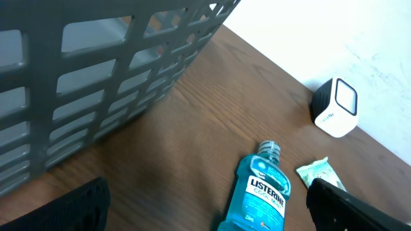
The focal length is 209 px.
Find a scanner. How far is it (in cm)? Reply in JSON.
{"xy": [334, 107], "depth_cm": 44.9}
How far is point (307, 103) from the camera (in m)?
0.54
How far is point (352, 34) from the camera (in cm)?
48.9
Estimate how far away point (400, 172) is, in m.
0.59
